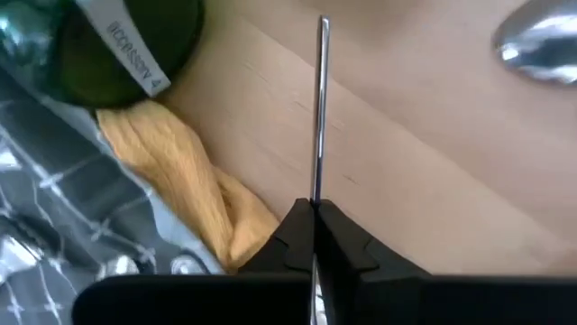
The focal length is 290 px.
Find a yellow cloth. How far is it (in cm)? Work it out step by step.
Pixel: (181, 171)
Edges: (161, 196), (206, 153)
Size in the image = √((206 − 161)² + (196 − 153)²) = 62 px
Real size ≈ 3.0 cm
Distance from the camera = focal length × real size ÷ size in the image = 290 × 3.0 ÷ 62 = 14.0 cm
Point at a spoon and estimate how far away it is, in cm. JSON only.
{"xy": [541, 41], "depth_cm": 11.6}
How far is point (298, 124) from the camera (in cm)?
14.9
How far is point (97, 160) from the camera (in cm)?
13.7
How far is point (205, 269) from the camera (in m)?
0.158
